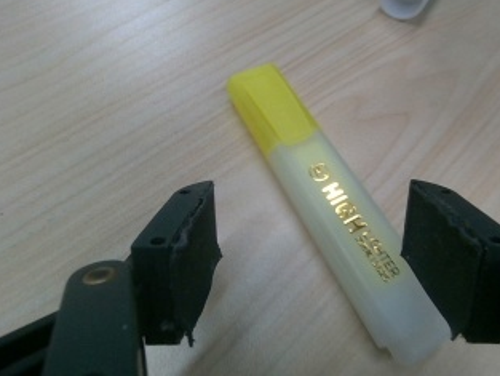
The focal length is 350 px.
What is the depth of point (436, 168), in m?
0.15
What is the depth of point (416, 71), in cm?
17.1
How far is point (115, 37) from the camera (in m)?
0.17
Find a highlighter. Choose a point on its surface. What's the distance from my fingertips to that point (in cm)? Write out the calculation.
Where the fingertips would meet: at (307, 207), depth ≈ 11.4 cm
Highlighter: at (353, 236), depth ≈ 11.4 cm
Forward = object depth - fingertip depth = 11.4 - 11.4 = 0.0 cm
Right of the fingertips ≈ 1.5 cm
Down from the fingertips ≈ 1.0 cm
Distance = sqrt(forward^2 + right^2 + down^2) = sqrt(0.0^2 + 1.5^2 + 1.0^2) = 1.8 cm
